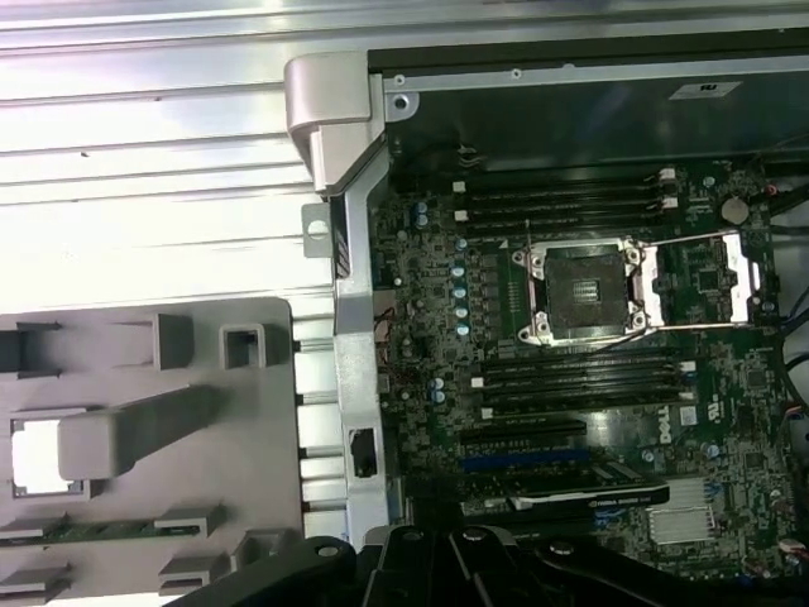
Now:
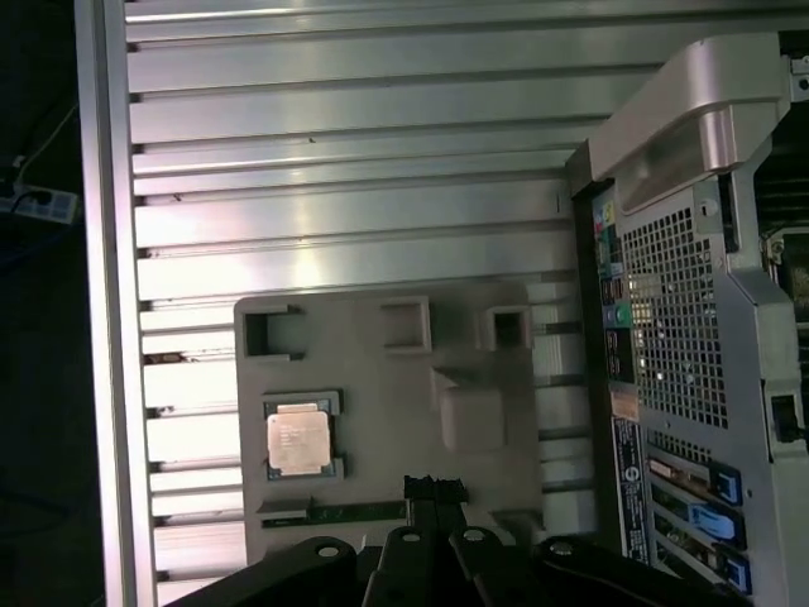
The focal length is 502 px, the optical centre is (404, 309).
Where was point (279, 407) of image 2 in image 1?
[26, 424]
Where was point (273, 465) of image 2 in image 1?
[18, 484]
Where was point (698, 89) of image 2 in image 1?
[295, 107]
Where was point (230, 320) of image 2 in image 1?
out of view
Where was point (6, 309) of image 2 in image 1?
out of view
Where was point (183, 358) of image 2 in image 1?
out of view
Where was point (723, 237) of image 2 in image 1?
[334, 261]
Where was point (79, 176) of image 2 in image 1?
hidden
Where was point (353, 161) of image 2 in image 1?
[119, 176]
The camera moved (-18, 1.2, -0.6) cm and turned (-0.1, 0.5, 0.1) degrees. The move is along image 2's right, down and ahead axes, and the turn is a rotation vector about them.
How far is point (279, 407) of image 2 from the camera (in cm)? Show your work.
In image 1: (26, 424)
Lens distortion: small
With the camera's turn undone = (26, 424) rotated by (0.1, -0.5, -0.1) degrees = (19, 425)
Shift in x = 19 - 279 = -260 px
Pixels from centre = 19 - 404 = -385 px
Depth = (focal length * move right - pixels from centre * move ahead) / shift = (502 * (-18) - (-385) * (-0.6)) / (-260) = (-9036 - 231) / (-260) = -9267 / (-260) = 35.6 cm
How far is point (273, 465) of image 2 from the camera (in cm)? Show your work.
In image 1: (18, 484)
Lens distortion: small
With the camera's turn undone = (18, 484) rotated by (0.1, -0.5, -0.1) degrees = (12, 485)
Shift in x = 12 - 273 = -261 px
Pixels from centre = 12 - 404 = -392 px
Depth = (focal length * move right - pixels from centre * move ahead) / shift = (502 * (-18) - (-392) * (-0.6)) / (-261) = (-9036 - 235.2) / (-261) = -9271.2 / (-261) = 35.5 cm
